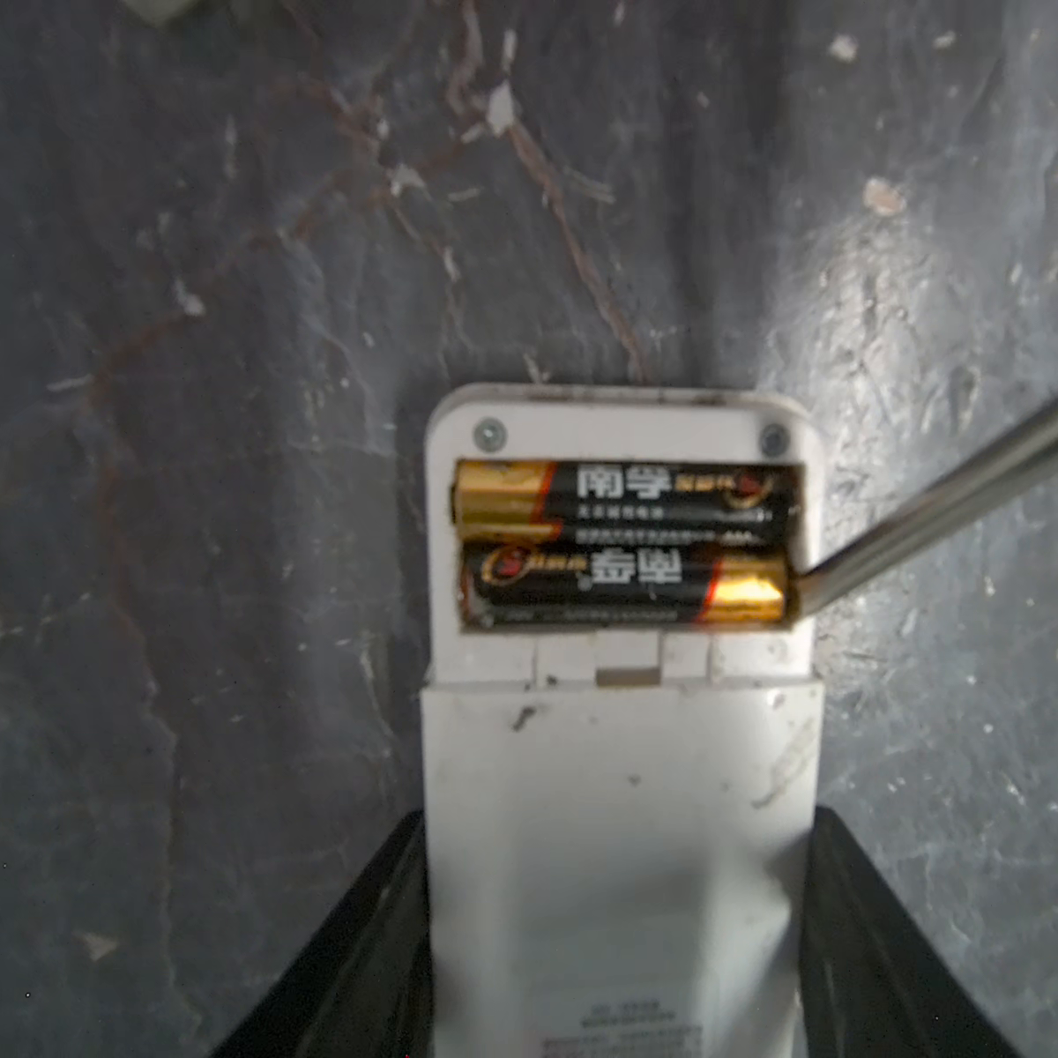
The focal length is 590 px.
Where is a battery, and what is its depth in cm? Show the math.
Position in the image: (603, 504)
Endpoints: (453, 500), (797, 508)
Apparent size = sqrt((797 - 453)^2 + (508 - 500)^2) = 344 px
Actual size ≈ 4.4 cm
Depth = focal length * actual size / apparent size = 590 * 4.4 / 344 = 7.5 cm
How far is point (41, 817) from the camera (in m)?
0.091
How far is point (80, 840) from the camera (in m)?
0.093
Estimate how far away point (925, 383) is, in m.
0.091
